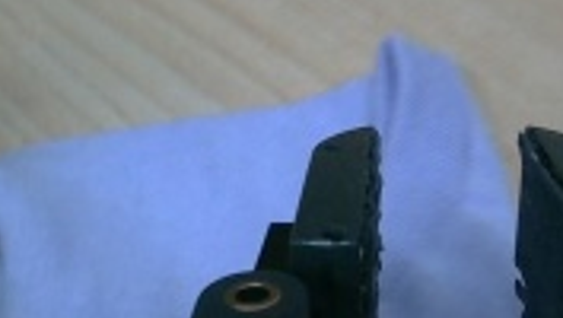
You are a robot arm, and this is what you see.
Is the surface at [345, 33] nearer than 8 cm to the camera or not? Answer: Nope
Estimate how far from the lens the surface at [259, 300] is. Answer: About 7.2 cm
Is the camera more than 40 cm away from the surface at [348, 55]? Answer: Nope
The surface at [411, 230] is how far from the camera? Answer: About 13.1 cm
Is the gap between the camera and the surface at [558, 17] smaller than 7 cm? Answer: Nope
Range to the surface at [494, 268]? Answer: About 12.0 cm
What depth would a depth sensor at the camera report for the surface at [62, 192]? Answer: About 16.6 cm
